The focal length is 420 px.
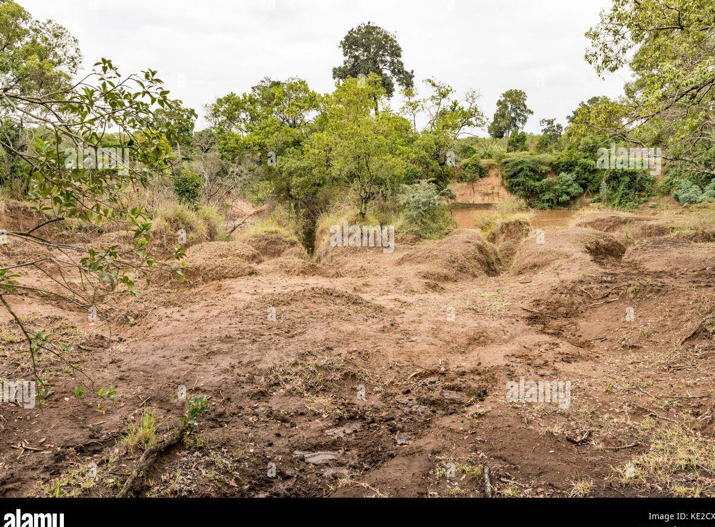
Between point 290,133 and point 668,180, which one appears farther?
point 668,180

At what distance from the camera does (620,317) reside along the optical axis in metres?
6.87

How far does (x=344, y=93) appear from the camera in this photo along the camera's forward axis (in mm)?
14882

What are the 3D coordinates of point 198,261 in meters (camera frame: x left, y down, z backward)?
(3.83, -0.04, -10.04)

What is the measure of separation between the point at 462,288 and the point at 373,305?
3.30 metres

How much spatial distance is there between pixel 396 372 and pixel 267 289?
13.3ft

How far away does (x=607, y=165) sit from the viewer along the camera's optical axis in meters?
24.9

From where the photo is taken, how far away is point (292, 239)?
14246mm

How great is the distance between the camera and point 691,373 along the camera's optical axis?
4621 mm

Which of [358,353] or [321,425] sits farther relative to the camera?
[358,353]

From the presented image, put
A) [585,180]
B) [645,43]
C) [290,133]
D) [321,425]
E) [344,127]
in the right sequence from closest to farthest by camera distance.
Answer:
1. [321,425]
2. [645,43]
3. [344,127]
4. [290,133]
5. [585,180]

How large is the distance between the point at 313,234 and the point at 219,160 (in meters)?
6.30

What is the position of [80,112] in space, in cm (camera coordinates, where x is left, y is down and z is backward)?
(169, -93, -257)

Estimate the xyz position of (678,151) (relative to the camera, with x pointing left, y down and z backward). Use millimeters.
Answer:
(-7932, -2774, -10197)

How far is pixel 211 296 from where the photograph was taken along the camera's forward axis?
810 centimetres

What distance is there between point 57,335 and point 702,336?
8476mm

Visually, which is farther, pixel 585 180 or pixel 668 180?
pixel 585 180

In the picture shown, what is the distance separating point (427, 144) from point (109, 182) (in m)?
16.4

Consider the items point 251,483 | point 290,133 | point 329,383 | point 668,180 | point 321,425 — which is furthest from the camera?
point 668,180

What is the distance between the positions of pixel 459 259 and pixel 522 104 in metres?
35.0

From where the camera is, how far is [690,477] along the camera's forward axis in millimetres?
2887

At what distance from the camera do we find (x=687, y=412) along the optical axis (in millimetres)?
3881

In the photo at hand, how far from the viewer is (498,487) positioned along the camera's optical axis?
2.98m
